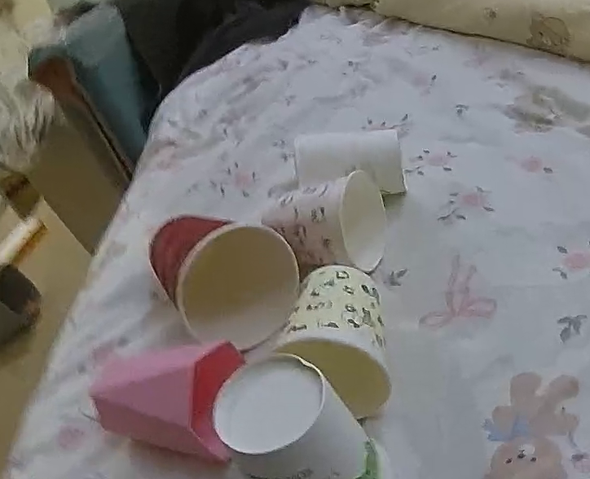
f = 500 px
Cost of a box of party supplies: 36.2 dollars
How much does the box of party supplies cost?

The box of party supplies costs 36.2 dollars.

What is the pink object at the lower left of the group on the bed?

A pink angular paper cup

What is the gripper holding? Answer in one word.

Nothing

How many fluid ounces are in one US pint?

16 fluid ounces

Guess how far the yellow patterned cup at 342,333 is from the lens.

245 mm from the camera.

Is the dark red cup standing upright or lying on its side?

The dark red cup is lying on its side.

